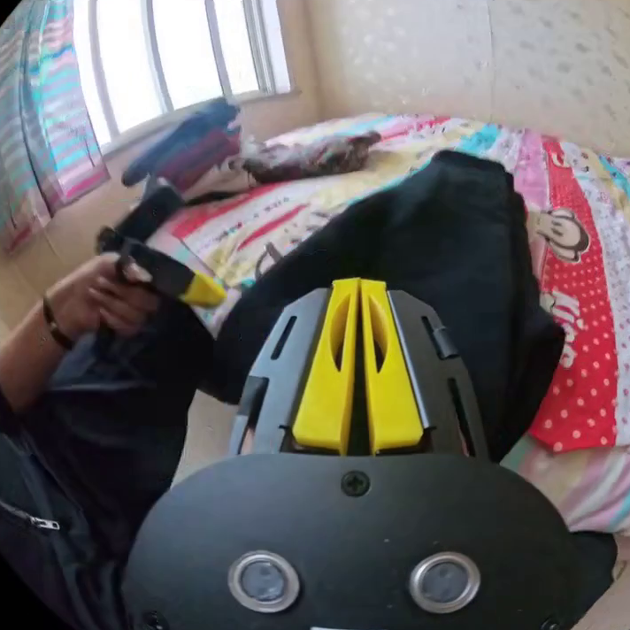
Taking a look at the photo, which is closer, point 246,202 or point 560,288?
point 560,288

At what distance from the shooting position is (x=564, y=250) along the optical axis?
0.788ft

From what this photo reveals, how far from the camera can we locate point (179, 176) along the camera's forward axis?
1.741 ft

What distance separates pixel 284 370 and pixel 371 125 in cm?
145.8

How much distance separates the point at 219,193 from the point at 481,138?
1048 millimetres

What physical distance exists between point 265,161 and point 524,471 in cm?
76.7

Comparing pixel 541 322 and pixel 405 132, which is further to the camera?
pixel 405 132

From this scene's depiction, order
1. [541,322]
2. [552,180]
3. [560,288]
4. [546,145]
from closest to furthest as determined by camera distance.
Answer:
[541,322] → [560,288] → [552,180] → [546,145]

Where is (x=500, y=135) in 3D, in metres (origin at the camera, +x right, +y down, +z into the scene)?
(0.861, -0.853, 0.755)

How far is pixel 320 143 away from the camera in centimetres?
55.6

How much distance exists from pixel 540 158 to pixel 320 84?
1798 millimetres

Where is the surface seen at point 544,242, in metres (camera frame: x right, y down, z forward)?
(0.348, -0.105, 0.259)

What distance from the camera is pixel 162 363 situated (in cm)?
36.2

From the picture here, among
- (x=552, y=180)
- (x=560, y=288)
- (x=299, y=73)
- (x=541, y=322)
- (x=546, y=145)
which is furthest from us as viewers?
(x=299, y=73)

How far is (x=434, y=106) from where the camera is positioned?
3.598 ft

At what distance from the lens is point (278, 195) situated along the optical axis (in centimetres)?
51.1

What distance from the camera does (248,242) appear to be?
378mm

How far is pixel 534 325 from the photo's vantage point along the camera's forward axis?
0.134m

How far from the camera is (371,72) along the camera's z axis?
1177mm

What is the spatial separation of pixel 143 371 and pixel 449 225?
45.9 cm

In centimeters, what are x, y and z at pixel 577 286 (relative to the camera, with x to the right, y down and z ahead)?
(32.5, -2.8, 19.3)

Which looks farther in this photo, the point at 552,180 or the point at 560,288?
the point at 552,180

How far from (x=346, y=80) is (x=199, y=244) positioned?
1.904 metres
